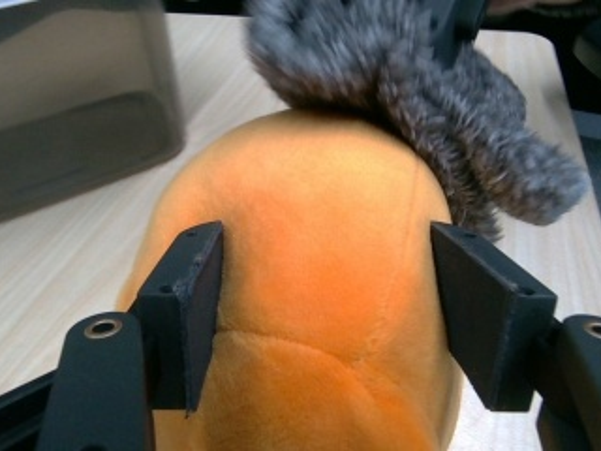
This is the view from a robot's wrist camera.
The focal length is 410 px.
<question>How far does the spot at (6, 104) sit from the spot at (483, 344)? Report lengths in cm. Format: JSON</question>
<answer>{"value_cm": 25.0}</answer>
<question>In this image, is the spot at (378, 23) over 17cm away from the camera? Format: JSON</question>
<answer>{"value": false}</answer>
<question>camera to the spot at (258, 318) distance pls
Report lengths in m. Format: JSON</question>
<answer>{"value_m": 0.085}</answer>
